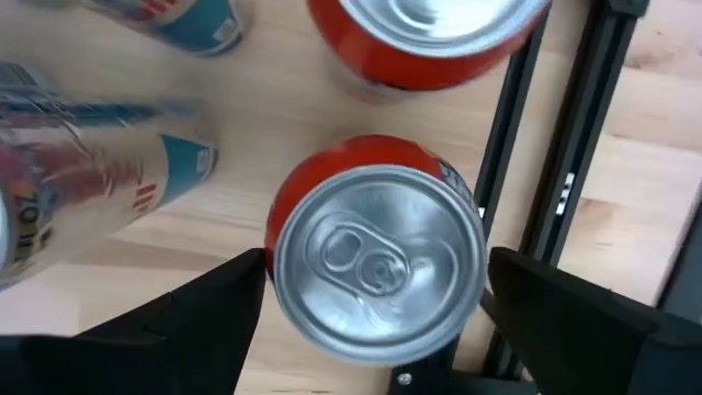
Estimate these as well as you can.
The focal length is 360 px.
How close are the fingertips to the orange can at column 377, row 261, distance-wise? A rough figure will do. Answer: From the fingertips, the distance to the orange can at column 377, row 261 comes to 1 cm.
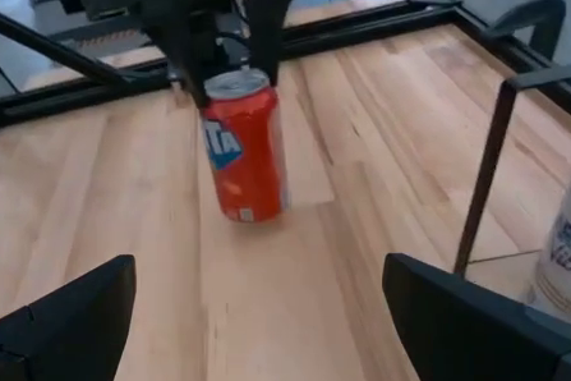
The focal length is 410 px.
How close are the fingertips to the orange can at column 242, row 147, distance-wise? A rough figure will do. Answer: From the fingertips, the distance to the orange can at column 242, row 147 comes to 23 cm.
